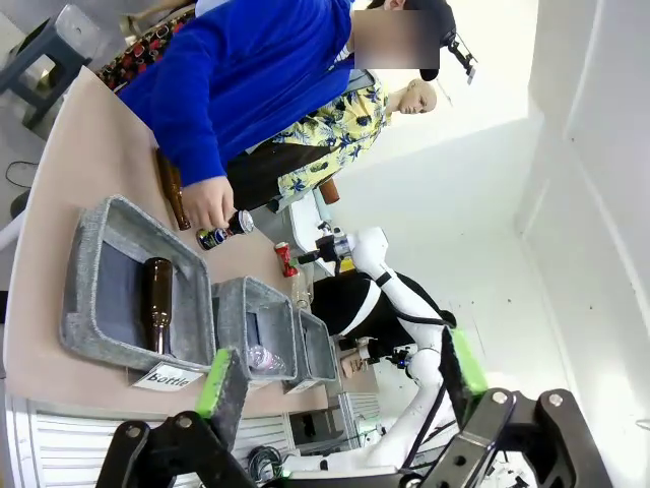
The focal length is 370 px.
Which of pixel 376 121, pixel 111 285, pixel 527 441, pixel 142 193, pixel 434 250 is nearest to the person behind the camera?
pixel 527 441

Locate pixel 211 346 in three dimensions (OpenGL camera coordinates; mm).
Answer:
(-202, -172, -620)

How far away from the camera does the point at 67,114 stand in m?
0.476

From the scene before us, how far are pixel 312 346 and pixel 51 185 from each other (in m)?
1.042

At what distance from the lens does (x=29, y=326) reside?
339 millimetres

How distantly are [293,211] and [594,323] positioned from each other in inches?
102.83

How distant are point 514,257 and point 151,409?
12.262 feet

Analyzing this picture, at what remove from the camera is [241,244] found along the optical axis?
3.385 ft

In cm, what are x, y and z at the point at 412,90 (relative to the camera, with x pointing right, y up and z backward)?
(36.8, 66.4, -141.9)

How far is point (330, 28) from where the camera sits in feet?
2.343

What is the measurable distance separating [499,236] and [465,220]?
594mm

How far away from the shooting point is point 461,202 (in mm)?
3041

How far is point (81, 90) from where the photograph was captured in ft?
1.684

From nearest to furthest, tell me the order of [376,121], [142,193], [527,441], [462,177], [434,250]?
[527,441] → [142,193] → [376,121] → [462,177] → [434,250]

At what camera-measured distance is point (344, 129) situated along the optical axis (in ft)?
4.653

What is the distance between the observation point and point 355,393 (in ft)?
7.542

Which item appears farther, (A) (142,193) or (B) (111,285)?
(A) (142,193)

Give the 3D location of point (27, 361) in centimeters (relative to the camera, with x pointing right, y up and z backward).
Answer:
(-35.3, -13.3, -32.0)

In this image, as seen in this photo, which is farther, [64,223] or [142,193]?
[142,193]

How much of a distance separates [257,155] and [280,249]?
0.394 metres

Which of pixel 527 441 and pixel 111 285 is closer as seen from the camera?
pixel 527 441

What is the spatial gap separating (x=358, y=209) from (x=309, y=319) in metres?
1.799

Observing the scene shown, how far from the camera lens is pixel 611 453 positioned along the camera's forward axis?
213.1cm
